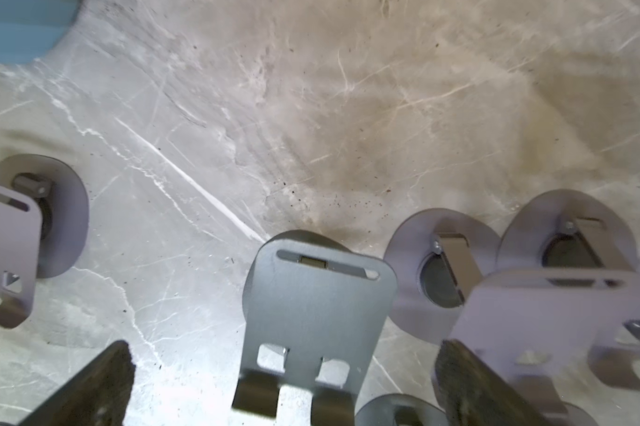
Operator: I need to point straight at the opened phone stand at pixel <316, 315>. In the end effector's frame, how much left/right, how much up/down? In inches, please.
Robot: Move 0.6 in to the right and 0.9 in down.
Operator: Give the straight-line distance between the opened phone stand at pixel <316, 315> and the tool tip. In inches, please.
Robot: It measures 1.8 in.
